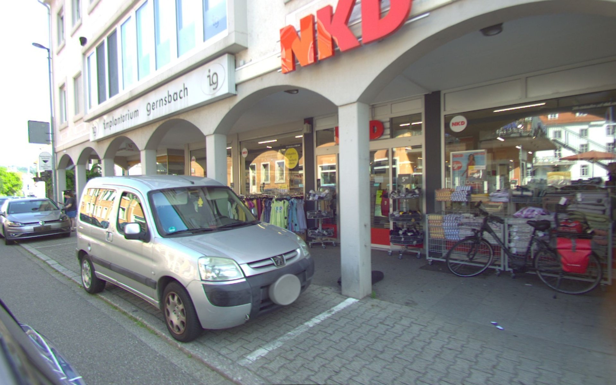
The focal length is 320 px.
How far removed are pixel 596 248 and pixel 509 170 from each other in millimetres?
2169

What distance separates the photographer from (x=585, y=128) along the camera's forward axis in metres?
8.95

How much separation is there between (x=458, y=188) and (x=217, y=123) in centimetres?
472

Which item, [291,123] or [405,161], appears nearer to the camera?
[291,123]

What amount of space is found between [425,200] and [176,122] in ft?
19.5

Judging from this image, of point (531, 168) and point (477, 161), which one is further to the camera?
point (477, 161)

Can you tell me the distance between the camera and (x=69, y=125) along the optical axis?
1328 cm

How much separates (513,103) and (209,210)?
545cm

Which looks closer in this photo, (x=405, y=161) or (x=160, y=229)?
(x=160, y=229)

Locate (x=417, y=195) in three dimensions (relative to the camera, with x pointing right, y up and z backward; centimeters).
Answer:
(222, -9, -620)

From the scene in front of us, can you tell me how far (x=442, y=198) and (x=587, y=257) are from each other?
2.44m

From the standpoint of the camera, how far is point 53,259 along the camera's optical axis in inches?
306

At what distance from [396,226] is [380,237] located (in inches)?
116

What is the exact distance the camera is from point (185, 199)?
166 inches

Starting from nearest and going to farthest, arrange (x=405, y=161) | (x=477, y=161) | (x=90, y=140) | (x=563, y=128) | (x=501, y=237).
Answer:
(x=501, y=237) < (x=477, y=161) < (x=563, y=128) < (x=90, y=140) < (x=405, y=161)

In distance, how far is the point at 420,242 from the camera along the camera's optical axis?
618 cm

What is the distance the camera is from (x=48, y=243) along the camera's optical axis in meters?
10.3

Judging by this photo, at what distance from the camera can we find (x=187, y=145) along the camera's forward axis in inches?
505

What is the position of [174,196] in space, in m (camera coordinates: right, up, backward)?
(-1.67, -0.06, -4.13)

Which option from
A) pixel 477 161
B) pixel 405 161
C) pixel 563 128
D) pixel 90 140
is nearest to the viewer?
pixel 477 161

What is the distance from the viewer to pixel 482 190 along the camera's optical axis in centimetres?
585

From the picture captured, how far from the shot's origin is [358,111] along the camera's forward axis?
4.05 meters

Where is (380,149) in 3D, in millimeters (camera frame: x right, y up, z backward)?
(1750, 938, -7287)
